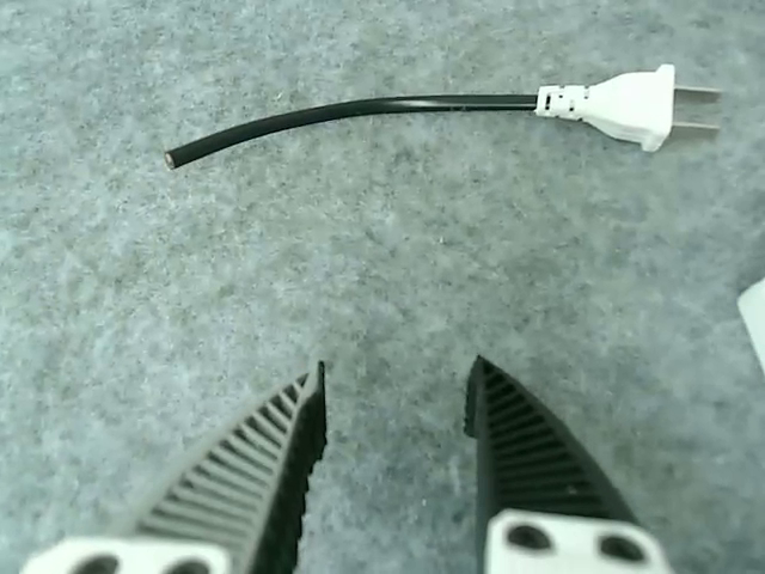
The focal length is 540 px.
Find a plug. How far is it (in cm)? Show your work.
Position in the image: (630, 107)
Opposite edges: (623, 74), (634, 141)
Size in pixels = √((634 − 623)² + (141 − 74)²) = 68 px
Physical size ≈ 2.1 cm
Depth = focal length × physical size / size in pixels = 540 × 2.1 / 68 = 16.7 cm
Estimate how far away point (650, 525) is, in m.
0.136
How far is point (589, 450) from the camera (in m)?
0.143
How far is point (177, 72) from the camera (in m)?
0.205
